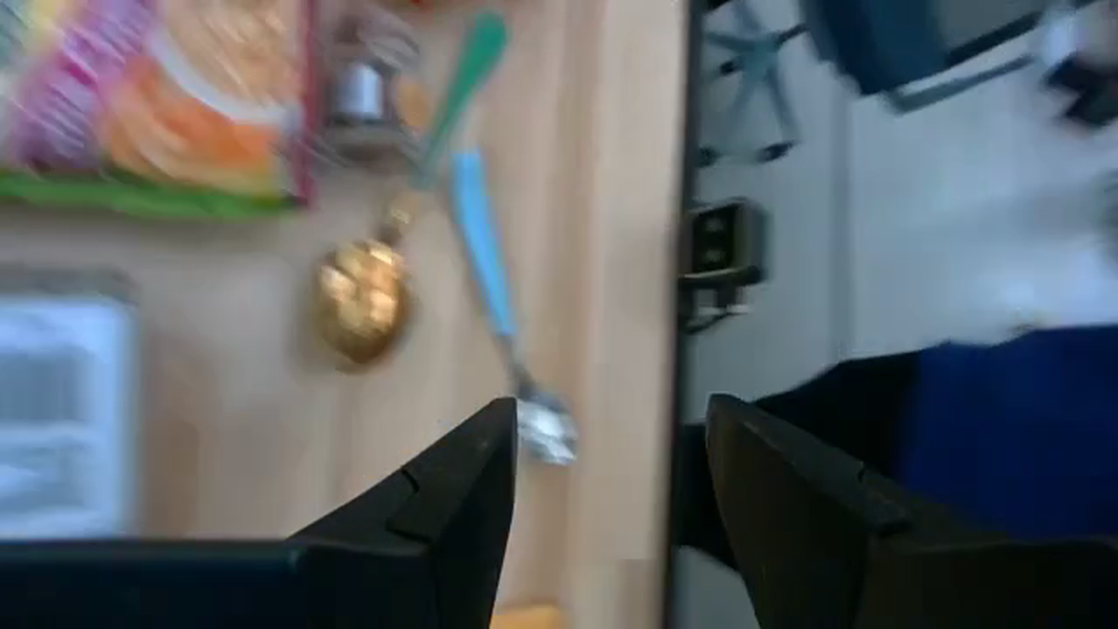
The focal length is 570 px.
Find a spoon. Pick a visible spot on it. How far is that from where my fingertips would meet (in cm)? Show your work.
Where the fingertips would meet: pixel (616, 418), depth ≈ 11.0 cm
Spoon: pixel (545, 425), depth ≈ 26.9 cm
Forward = object depth - fingertip depth = 26.9 - 11.0 = 15.9 cm
Right of the fingertips ≈ -1.9 cm
Down from the fingertips ≈ 3.1 cm
Straight-line distance = sqrt(forward^2 + right^2 + down^2) = sqrt(15.9^2 + (-1.9)^2 + 3.1^2) = 16.3 cm
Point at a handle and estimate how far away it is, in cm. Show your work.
Position in the image: (472, 194)
Opposite edges: (461, 152), (500, 335)
Size in pixels = sqrt((500 - 461)^2 + (335 - 152)^2) = 187 px
Actual size ≈ 8.7 cm
Depth = focal length * actual size / size in pixels = 570 * 8.7 / 187 = 26.5 cm
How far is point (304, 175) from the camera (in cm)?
19.2
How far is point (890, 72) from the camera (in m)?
1.28
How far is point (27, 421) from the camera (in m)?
0.15
